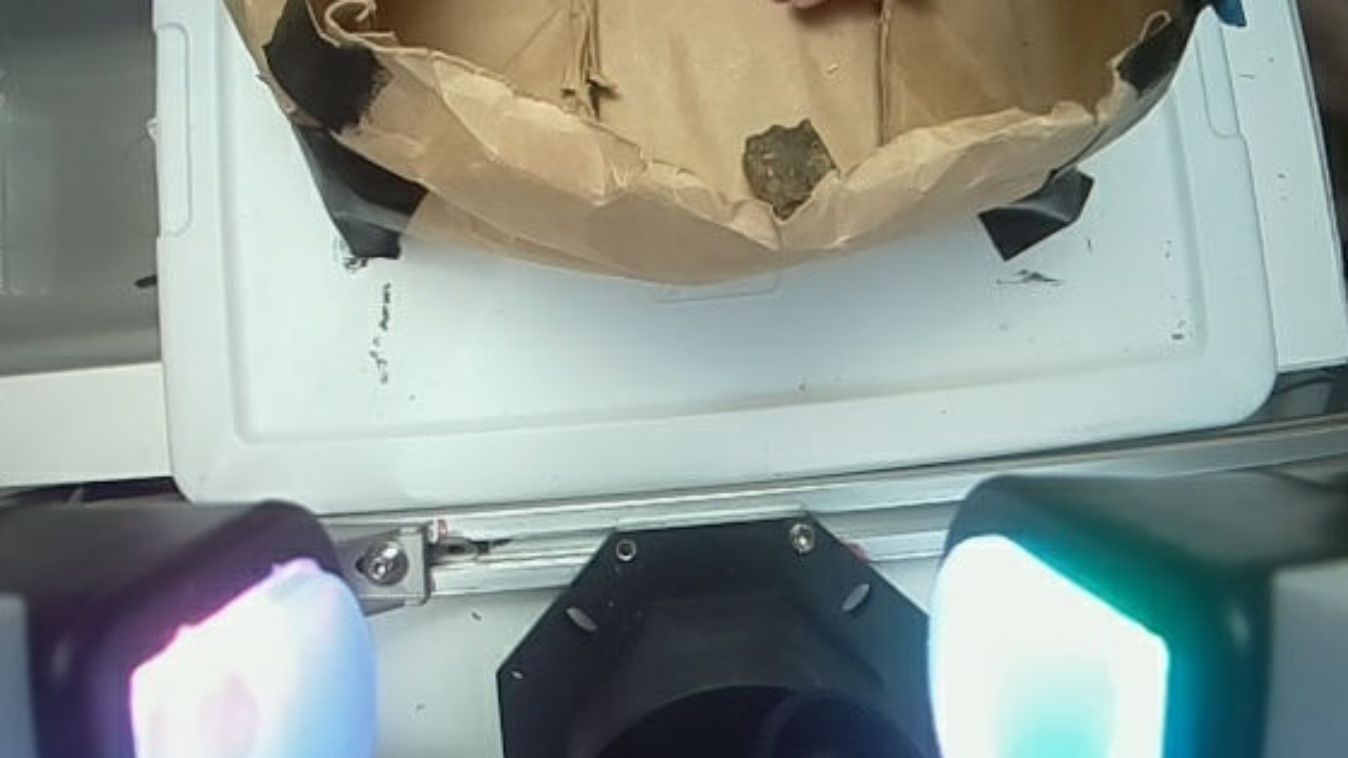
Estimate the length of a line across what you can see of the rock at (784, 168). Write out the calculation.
Actual size ≈ 2.9 cm
Endpoints: (749, 186), (827, 147)
Apparent size = √((827 - 749)² + (186 - 147)²) = 87 px
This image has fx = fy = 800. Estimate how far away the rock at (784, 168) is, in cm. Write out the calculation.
Distance = focal length · actual size / apparent size = 800 · 2.9 / 87 = 26.7 cm
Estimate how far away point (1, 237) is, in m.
0.374
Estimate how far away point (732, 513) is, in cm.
28.4
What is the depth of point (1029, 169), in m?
0.173
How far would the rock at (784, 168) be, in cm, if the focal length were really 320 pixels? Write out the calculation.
Distance = focal length · actual size / apparent size = 320 · 2.9 / 87 = 10.7 cm
